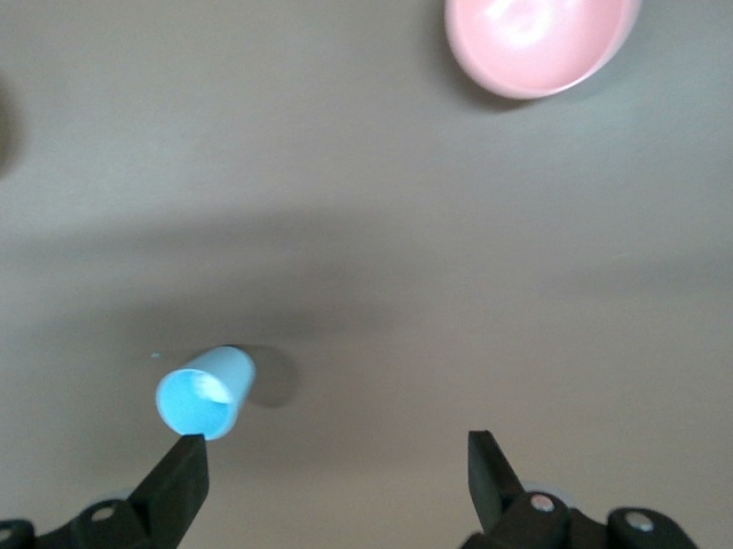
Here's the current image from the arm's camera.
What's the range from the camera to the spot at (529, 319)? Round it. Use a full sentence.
The spot at (529, 319) appears at a camera distance of 45 cm.

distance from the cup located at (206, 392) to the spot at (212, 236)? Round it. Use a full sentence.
The cup located at (206, 392) and the spot at (212, 236) sit about 16 cm from each other.

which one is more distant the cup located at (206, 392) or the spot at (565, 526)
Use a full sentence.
Out of the cup located at (206, 392) and the spot at (565, 526), the one further from the camera is the cup located at (206, 392).

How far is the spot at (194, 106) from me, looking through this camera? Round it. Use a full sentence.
The camera depth at the spot at (194, 106) is 43 cm.

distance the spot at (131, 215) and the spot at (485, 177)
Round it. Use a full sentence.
The actual distance between the spot at (131, 215) and the spot at (485, 177) is close to 37 cm.

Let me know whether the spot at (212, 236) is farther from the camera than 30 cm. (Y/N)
Y

